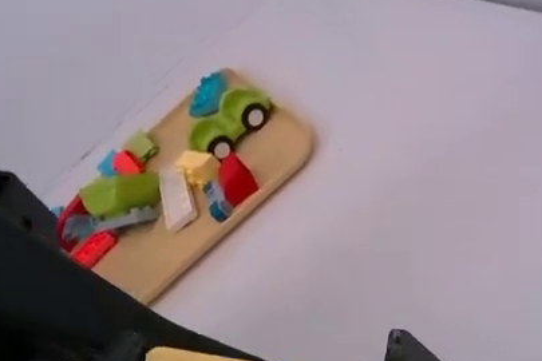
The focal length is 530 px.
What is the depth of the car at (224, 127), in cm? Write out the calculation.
True size ≈ 8.5 cm
Edges: (202, 150), (260, 92)
Size in pixels = √((260 - 202)² + (150 - 92)²) = 82 px
Depth = focal length × true size / size in pixels = 530 × 8.5 / 82 = 54.9 cm
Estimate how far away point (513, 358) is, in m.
0.27
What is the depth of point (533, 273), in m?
0.29
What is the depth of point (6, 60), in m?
0.69
